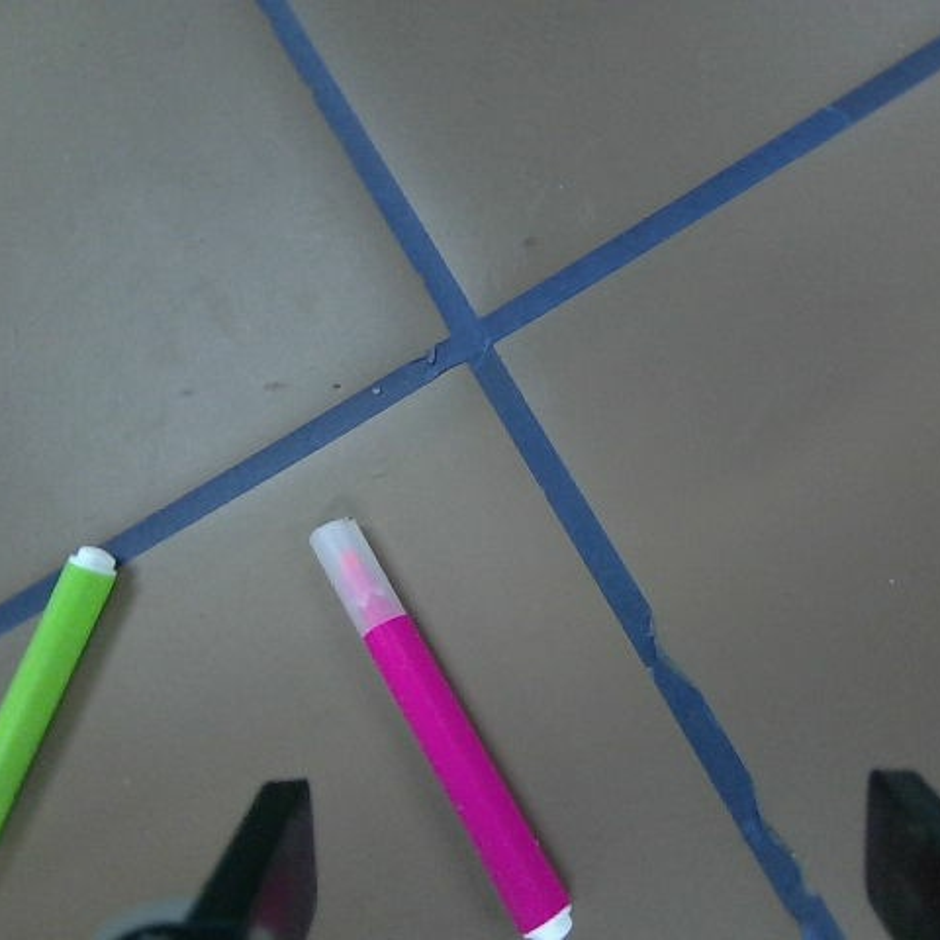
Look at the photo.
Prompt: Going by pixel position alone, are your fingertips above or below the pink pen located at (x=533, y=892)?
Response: In the photo, the fingertips are above the pink pen located at (x=533, y=892).

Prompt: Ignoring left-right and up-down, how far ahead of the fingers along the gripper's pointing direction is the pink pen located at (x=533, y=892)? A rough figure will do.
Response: 8 cm more.

